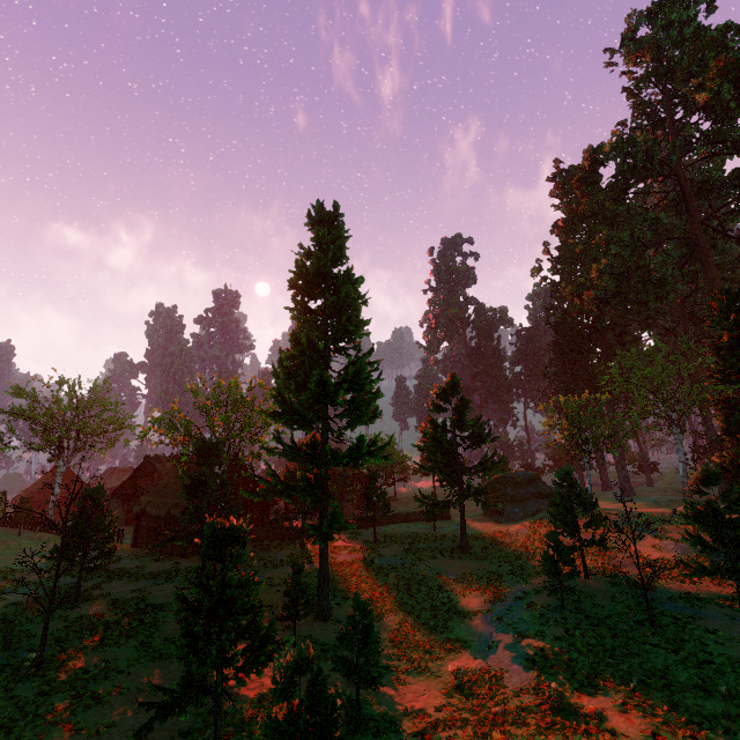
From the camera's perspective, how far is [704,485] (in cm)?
1673

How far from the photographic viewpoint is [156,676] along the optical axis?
47.1 ft

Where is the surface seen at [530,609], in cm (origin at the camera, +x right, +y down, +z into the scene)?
(797, 1194, 1841)

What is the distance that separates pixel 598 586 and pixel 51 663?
2502 centimetres

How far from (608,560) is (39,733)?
2726 cm

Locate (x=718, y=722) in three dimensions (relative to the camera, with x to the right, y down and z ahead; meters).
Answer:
(9.60, 9.69, 10.19)

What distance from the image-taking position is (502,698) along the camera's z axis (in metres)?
12.5

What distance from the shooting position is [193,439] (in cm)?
2481

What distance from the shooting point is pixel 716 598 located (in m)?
17.6

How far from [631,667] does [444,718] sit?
23.1ft

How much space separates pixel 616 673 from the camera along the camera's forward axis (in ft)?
41.8

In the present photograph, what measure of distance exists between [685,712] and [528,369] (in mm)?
66279

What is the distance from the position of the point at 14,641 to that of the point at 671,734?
23702 millimetres

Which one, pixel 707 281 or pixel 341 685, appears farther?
pixel 707 281

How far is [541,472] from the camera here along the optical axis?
187ft

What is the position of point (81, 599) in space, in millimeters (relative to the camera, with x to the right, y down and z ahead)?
(-15862, 12619, 20344)

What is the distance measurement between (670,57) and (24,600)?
2742 inches

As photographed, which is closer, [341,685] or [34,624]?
[341,685]

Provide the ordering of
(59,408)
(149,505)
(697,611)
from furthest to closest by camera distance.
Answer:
1. (59,408)
2. (149,505)
3. (697,611)

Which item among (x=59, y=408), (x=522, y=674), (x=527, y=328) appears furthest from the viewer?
(x=527, y=328)

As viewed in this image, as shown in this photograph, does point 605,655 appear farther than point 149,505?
No

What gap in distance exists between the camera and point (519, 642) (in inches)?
627

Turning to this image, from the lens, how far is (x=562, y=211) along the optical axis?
4909 centimetres
